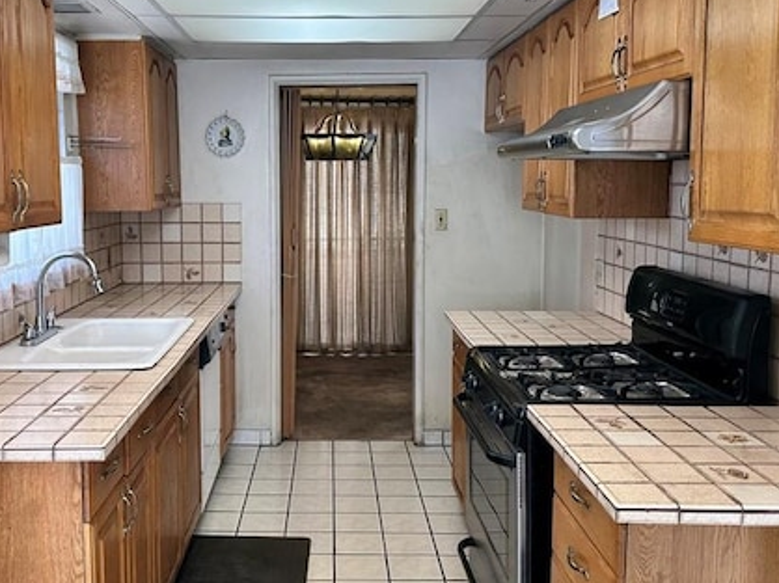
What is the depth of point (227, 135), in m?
4.38
